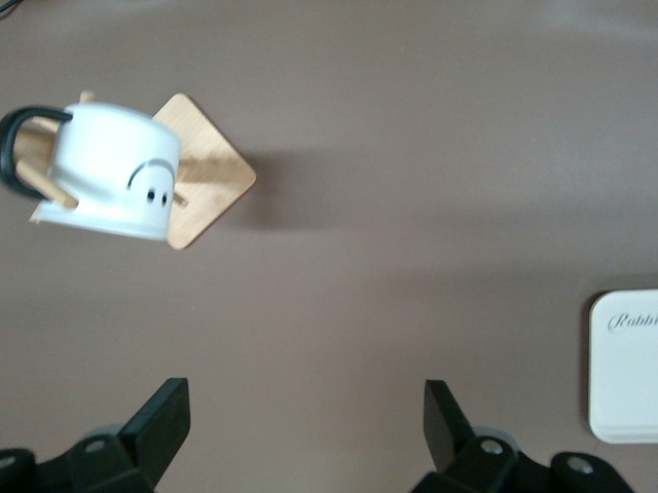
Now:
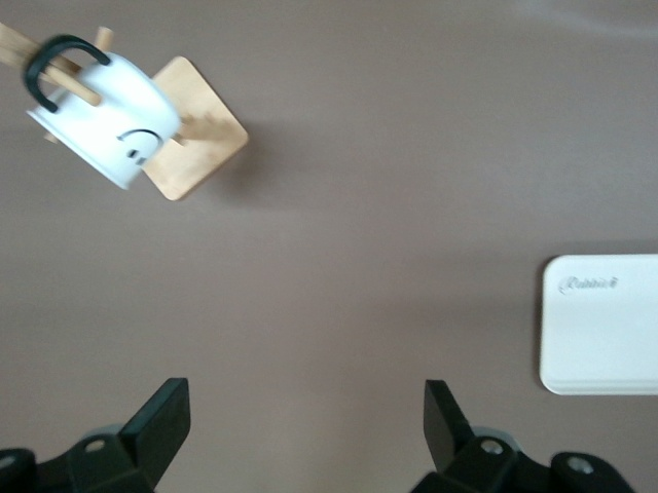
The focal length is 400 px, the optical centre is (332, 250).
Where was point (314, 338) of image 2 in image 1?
[337, 387]
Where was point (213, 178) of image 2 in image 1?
[221, 221]
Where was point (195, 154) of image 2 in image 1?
[201, 198]
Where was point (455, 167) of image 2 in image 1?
[486, 198]
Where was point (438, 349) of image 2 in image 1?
[473, 396]
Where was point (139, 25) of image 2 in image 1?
[133, 61]
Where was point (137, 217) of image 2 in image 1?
[143, 266]
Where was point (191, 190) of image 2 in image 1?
[199, 236]
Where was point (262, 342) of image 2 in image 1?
[282, 393]
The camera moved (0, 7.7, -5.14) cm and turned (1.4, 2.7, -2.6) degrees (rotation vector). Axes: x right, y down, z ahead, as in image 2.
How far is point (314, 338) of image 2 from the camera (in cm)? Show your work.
In image 1: (337, 387)
Lens distortion: small
With the camera's turn undone = (337, 387) rotated by (-1.4, -2.7, 2.6) degrees = (312, 398)
Disparity in y = 398 - 338 = 60 px
Pixels from centre = 398 - 250 = 148 px
Depth = (focal length · move down - pixels from centre · move ahead) / disparity = (400 · 7.7 - 148 · (-5.14)) / 60 = (3080 - (-760.72)) / 60 = 3840.72 / 60 = 64.0 cm
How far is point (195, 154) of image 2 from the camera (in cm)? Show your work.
In image 1: (201, 198)
Lens distortion: small
With the camera's turn undone = (201, 198) rotated by (-1.4, -2.7, 2.6) degrees = (183, 201)
Disparity in y = 201 - 154 = 47 px
Pixels from centre = 201 - 250 = -49 px
Depth = (focal length · move down - pixels from centre · move ahead) / disparity = (400 · 7.7 - (-49) · (-5.14)) / 47 = (3080 - 251.86) / 47 = 2828.14 / 47 = 60.2 cm
